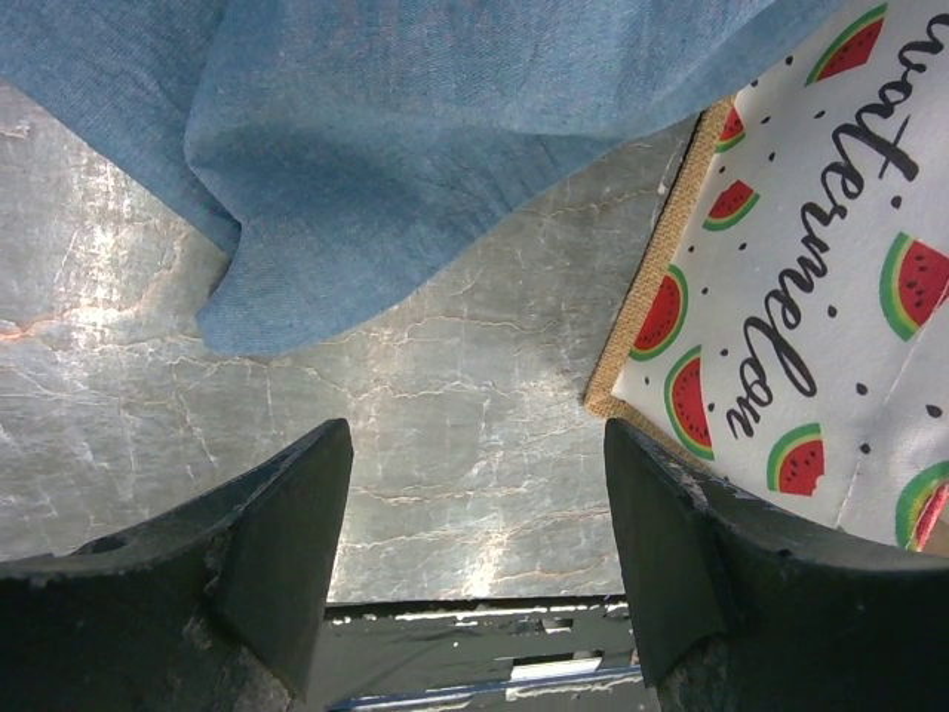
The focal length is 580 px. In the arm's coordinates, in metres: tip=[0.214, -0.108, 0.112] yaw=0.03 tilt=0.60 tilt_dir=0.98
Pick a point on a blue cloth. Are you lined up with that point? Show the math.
Blue cloth: at (344, 141)
Where the gripper would land, going straight down: (383, 311)
Offset right in the image ≈ -0.012 m
Offset up in the image ≈ 0.067 m
Image right, in the arm's axes = (cos(yaw), sin(yaw)) = (cos(0.03), sin(0.03)) = (1.000, 0.030)
Image up, in the arm's axes = (-sin(yaw), cos(yaw)) = (-0.030, 1.000)
Move = offset right × image right + offset up × image up = -0.012 × (1.000, 0.030) + 0.067 × (-0.030, 1.000) = (-0.014, 0.067) m
Target = tip + move = (0.214, -0.108) + (-0.014, 0.067) = (0.200, -0.041) m
Distance to move = √((-0.014)² + 0.067²) = 0.068 m
Lined up (within 0.02 m)? 0.068 ≥ 0.02, so no
